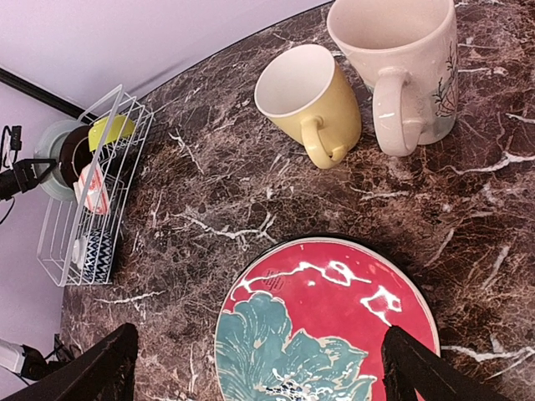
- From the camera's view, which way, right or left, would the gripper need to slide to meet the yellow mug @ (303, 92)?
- right
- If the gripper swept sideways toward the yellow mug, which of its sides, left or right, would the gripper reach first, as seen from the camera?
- left
